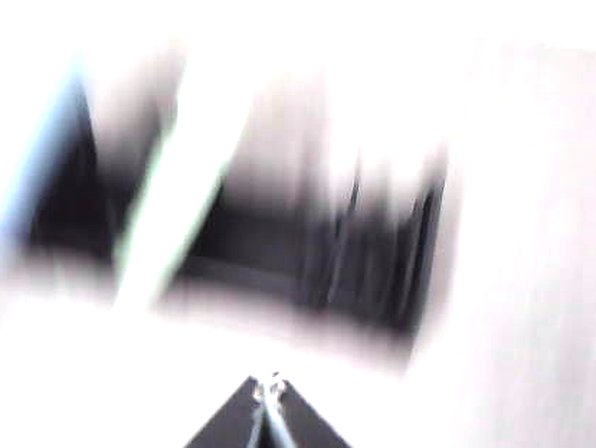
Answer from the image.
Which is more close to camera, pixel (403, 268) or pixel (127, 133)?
Pixel (403, 268)
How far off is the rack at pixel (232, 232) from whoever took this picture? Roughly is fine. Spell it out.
Fifty-five centimetres
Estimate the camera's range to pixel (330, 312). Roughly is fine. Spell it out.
Fifty centimetres
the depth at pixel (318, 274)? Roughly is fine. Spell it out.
Fifty-one centimetres
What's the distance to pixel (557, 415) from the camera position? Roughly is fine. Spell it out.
Forty-seven centimetres
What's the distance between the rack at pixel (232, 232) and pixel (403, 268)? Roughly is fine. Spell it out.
Sixteen centimetres
